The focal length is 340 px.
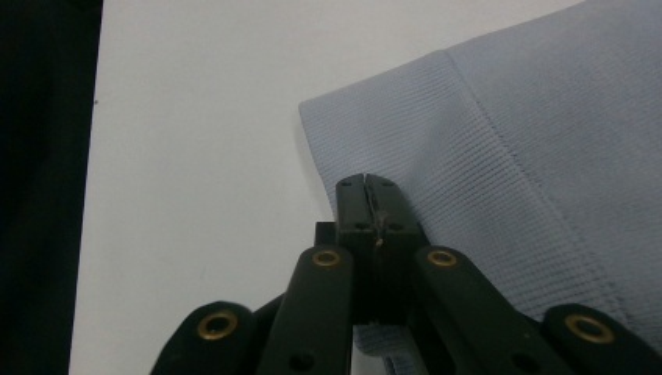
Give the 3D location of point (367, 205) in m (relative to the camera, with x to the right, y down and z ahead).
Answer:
(0.010, 0.005, 0.089)

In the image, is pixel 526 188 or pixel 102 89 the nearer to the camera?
pixel 526 188

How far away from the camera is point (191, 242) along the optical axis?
12.5cm

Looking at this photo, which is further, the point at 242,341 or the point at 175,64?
the point at 175,64

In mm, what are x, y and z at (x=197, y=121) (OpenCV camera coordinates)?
(-58, -29, 147)

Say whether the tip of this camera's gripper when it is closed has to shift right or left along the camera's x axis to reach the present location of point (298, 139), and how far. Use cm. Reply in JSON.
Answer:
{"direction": "left", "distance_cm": 2.1}

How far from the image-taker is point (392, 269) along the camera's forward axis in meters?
0.08

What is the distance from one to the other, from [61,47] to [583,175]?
0.24m

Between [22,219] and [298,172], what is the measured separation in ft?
0.42

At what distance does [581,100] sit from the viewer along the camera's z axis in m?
0.11

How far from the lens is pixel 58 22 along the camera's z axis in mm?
193

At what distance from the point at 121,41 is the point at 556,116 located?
20.0 centimetres

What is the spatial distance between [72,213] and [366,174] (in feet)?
0.46

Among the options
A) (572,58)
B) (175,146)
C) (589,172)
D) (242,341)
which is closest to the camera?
(242,341)

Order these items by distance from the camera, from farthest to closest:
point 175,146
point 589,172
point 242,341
point 175,146 → point 589,172 → point 242,341

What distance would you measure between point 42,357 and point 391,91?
0.586ft

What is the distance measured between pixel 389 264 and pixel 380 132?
4.7cm

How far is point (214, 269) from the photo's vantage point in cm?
12.0

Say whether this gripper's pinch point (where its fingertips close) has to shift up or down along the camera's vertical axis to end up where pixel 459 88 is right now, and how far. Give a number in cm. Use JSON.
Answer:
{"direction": "up", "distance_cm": 4.2}

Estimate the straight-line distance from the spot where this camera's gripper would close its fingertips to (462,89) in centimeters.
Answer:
5.6

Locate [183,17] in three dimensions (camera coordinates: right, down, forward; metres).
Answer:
(-0.076, -0.088, 0.175)

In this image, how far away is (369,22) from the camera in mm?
155

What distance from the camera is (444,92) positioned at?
12.2 cm

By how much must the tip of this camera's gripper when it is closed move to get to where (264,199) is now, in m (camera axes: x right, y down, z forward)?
(-0.033, -0.002, 0.015)

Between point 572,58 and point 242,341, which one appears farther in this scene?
point 572,58

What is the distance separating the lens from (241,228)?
124mm

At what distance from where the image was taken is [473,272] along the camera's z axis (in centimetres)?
6.7
